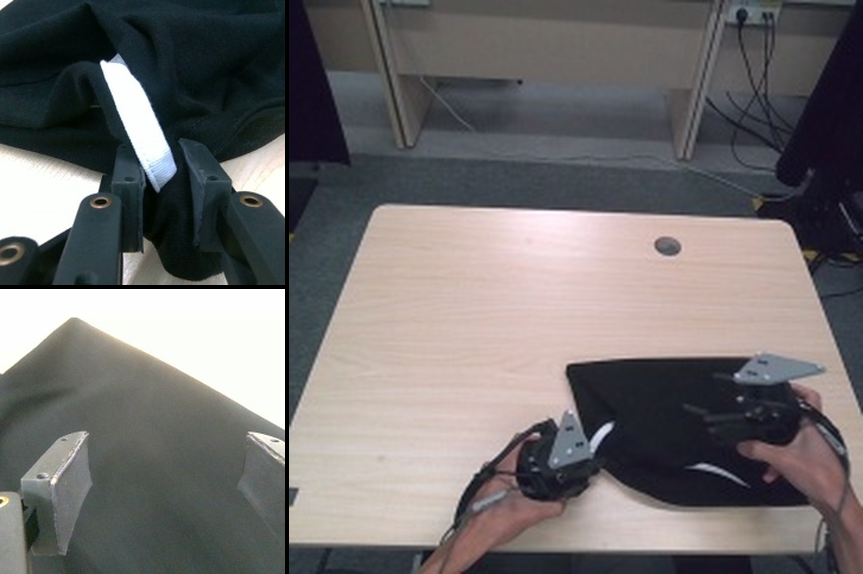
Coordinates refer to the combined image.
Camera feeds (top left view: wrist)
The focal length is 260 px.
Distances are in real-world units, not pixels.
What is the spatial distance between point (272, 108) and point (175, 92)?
5.3 cm

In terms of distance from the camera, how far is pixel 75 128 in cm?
14.6

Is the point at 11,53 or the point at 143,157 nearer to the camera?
the point at 143,157

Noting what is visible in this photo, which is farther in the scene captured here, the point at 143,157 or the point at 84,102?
the point at 84,102

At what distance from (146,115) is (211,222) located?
47 mm

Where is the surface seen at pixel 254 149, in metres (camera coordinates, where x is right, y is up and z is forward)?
(0.066, -0.004, 0.152)

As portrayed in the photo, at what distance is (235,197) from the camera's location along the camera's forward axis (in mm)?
74

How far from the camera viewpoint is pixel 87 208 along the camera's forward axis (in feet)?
0.230

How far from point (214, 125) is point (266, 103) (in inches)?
1.21

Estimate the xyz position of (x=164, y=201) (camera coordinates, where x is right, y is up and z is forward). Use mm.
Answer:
(8, -22, 95)

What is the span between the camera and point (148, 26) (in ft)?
0.451

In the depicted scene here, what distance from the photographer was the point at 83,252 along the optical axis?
0.181 ft

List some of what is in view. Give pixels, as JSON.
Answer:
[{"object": "white band", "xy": [139, 127]}]

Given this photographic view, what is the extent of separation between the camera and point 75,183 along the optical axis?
134 millimetres

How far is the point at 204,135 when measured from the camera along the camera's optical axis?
0.137 metres

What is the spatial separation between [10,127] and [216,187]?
0.424 feet

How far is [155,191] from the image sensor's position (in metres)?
0.098
